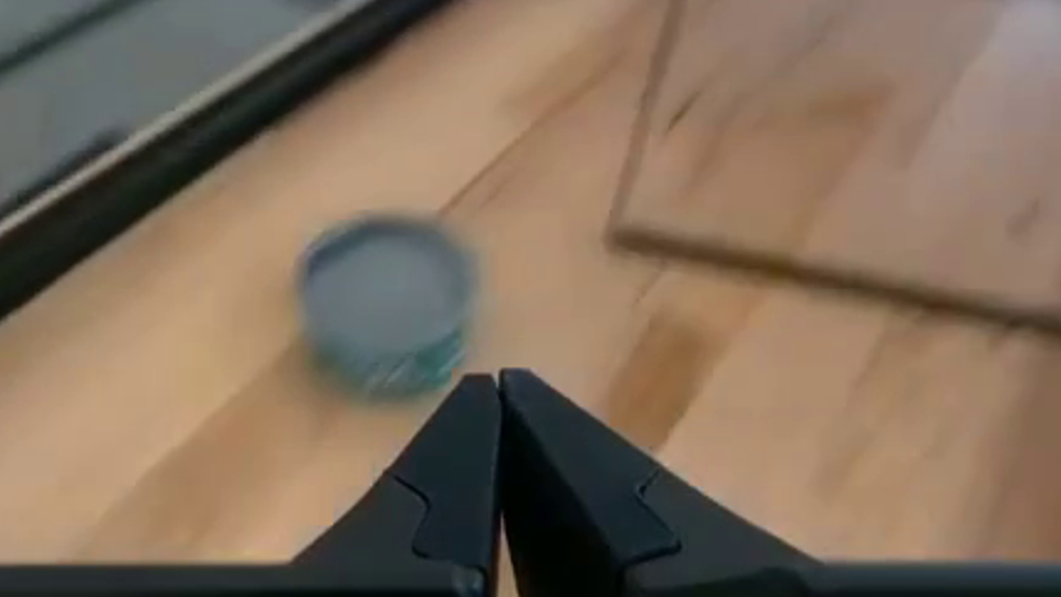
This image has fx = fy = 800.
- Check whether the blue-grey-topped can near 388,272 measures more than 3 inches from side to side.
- No
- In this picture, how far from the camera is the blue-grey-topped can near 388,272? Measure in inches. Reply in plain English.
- Roughly 11.7 inches.
